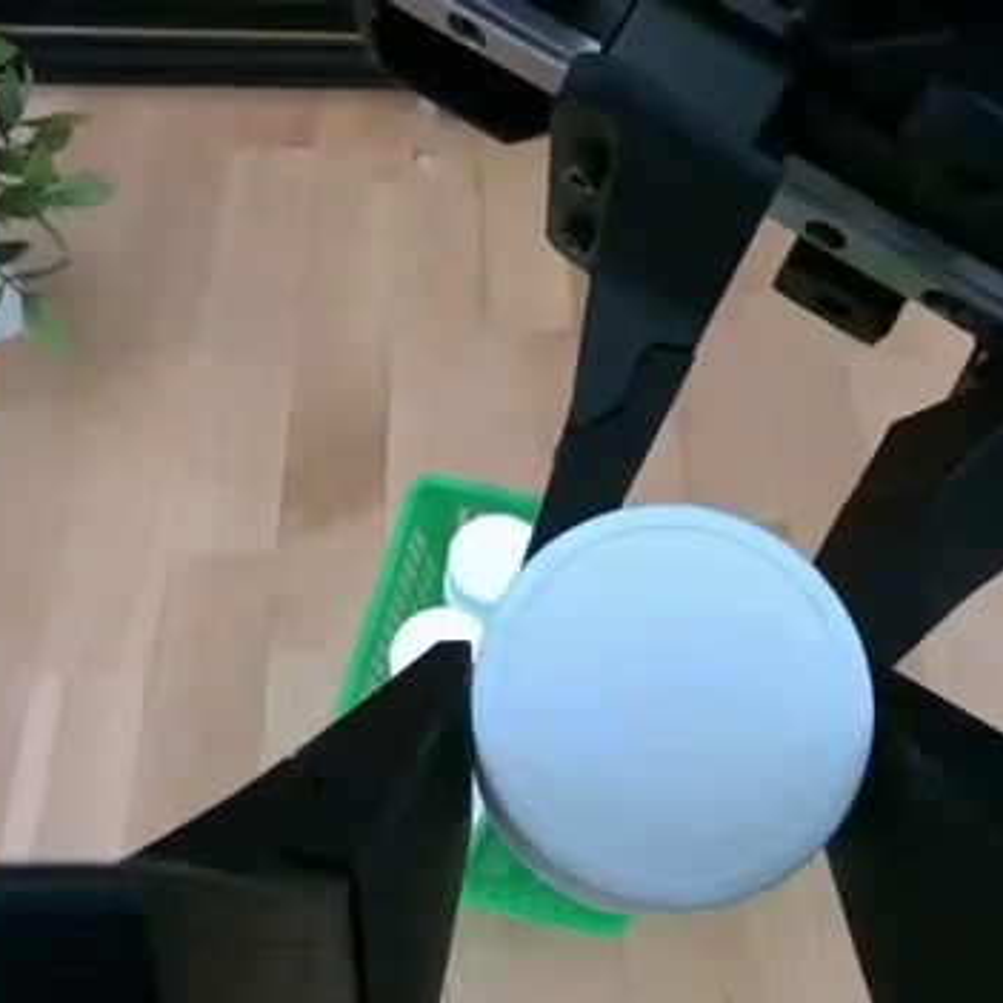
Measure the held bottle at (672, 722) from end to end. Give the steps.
True size: about 3.4 cm
Opposite edges: (672, 507), (672, 910)
Apparent size = 910 - 507 = 403 px
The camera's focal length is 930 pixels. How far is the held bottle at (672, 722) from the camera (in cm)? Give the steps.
Depth = focal length * true size / apparent size = 930 * 3.4 / 403 = 7.8 cm
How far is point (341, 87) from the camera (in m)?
0.575
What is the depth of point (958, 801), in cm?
6.8
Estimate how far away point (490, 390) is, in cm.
46.5
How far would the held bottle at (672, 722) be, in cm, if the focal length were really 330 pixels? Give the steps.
Depth = focal length * true size / apparent size = 330 * 3.4 / 403 = 2.8 cm
